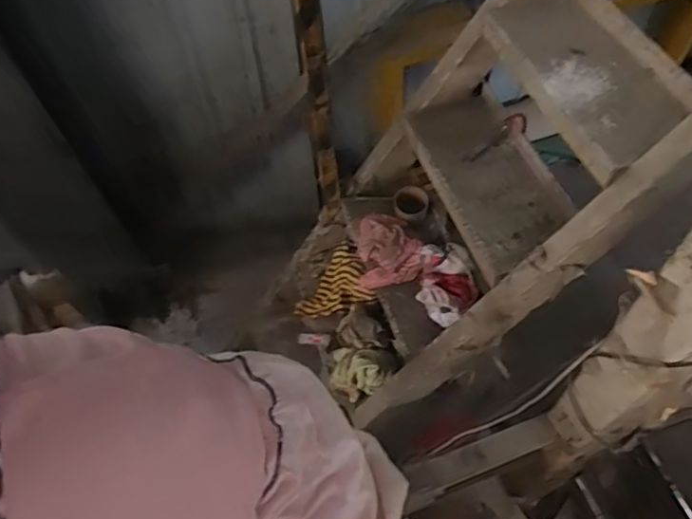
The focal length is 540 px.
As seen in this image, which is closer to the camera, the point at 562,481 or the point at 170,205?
the point at 562,481

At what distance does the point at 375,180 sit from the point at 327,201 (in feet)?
0.434

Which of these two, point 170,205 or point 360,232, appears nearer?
point 360,232

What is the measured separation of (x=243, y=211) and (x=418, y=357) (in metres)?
1.454

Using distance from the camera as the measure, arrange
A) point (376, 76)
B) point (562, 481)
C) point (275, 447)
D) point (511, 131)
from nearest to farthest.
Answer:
point (275, 447)
point (511, 131)
point (562, 481)
point (376, 76)

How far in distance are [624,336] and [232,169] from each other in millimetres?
1753

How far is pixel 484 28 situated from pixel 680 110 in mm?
422

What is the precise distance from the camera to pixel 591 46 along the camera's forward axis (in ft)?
3.285

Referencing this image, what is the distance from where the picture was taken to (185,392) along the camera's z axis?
0.760 ft

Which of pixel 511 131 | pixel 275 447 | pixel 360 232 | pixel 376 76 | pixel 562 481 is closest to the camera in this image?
pixel 275 447

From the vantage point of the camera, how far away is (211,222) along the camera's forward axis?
7.881 feet

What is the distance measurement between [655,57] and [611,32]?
111 millimetres

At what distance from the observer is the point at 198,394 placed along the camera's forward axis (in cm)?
23.8

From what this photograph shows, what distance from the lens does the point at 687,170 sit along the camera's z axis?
79.6cm

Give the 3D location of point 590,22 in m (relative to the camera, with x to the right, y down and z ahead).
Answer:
(0.464, -0.450, 0.994)

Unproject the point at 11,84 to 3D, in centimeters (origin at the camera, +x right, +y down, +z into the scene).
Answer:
(-88.9, -46.7, 151.3)

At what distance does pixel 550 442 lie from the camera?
1.113 meters

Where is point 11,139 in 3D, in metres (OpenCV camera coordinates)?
(-0.919, -0.331, 1.568)

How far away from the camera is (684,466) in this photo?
67.92 inches

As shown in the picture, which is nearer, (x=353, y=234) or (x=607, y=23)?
(x=607, y=23)

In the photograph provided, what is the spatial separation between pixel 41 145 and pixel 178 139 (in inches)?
23.04

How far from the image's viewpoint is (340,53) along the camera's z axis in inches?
78.38

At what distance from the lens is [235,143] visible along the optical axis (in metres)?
2.121
